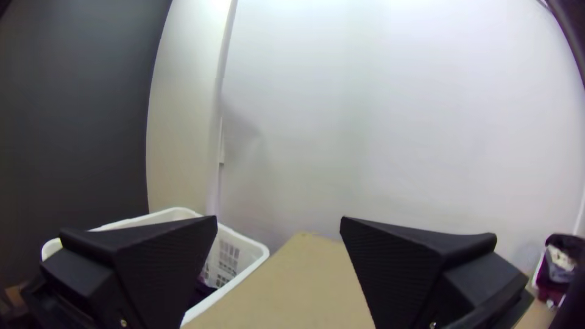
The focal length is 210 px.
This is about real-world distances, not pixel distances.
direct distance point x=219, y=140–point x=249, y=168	18 cm
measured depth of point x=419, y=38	45 cm
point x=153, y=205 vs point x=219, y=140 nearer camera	Point x=219, y=140
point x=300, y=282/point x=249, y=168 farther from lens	Point x=249, y=168
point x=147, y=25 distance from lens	83 cm
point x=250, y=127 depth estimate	75 cm
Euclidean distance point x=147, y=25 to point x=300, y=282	141 cm
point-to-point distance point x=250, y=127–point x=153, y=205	85 cm
